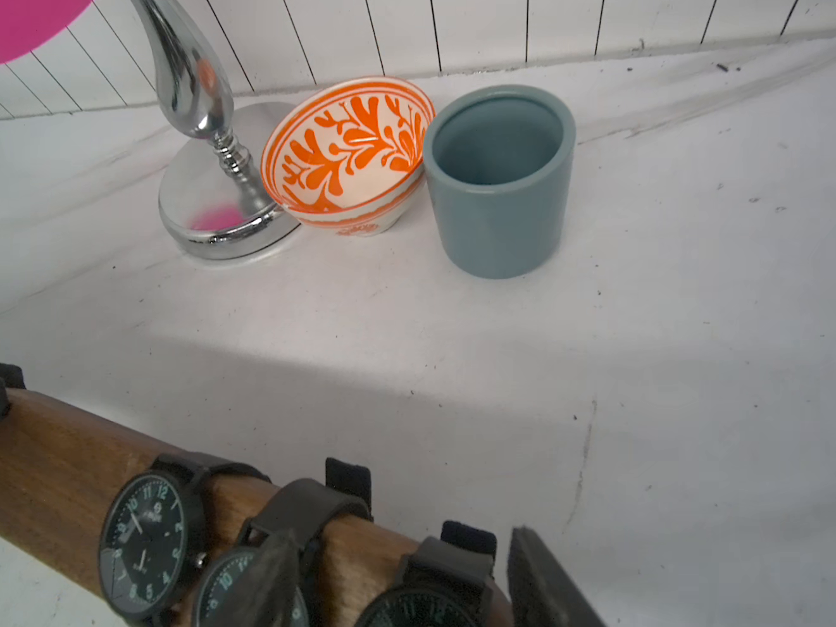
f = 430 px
Query: Moving rightward in the image from the chunky black watch at pixel column 307, row 502, is the gripper heading away from or toward the grey cup at pixel column 501, row 136?
Result: toward
Query: Taking leftward in the camera view as positive, is the sideways position of the grey cup at pixel column 501, row 136 minus that of the gripper negative or positive?
Result: negative
Query: If someone denied that the grey cup at pixel column 501, row 136 is nearer the camera than the chunky black watch at pixel column 307, row 502, would they be right or wrong?
Result: right
